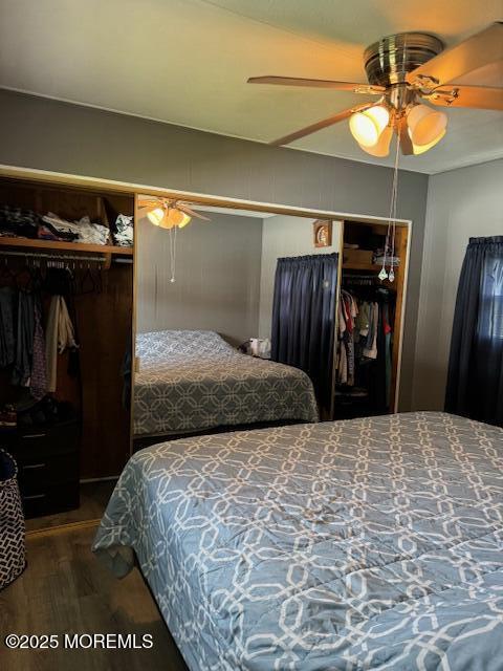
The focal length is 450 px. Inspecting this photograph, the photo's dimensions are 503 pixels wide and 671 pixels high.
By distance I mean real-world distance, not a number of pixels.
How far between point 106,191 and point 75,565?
85.8 inches

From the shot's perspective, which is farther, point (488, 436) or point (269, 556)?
point (488, 436)

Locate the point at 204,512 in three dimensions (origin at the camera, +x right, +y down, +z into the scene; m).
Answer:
(-0.15, 0.57, 1.46)

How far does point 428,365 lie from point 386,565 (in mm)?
3014

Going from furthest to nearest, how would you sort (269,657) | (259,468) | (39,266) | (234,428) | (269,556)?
(234,428) > (39,266) > (259,468) > (269,556) > (269,657)

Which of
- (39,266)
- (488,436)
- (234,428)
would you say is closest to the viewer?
(488,436)

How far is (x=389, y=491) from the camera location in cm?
168

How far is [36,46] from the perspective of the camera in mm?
2012

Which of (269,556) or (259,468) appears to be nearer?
(269,556)

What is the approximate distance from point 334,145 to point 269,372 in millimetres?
1774

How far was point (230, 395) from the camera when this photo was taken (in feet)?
11.2

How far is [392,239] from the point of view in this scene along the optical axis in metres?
3.97

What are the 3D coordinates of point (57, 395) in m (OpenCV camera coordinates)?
(-1.37, 0.42, 3.16)

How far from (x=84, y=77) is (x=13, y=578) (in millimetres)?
2483

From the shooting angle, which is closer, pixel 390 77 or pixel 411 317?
pixel 390 77

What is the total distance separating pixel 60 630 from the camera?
1.91m

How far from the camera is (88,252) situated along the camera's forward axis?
9.78 feet

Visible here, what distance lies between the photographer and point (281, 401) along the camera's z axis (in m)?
3.67

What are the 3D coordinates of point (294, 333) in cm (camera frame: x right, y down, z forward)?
(37, -1, 379)

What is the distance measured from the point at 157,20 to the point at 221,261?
6.11 ft

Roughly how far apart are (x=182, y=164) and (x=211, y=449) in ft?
6.35

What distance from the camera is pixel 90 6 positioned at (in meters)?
1.71

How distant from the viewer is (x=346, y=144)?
126 inches
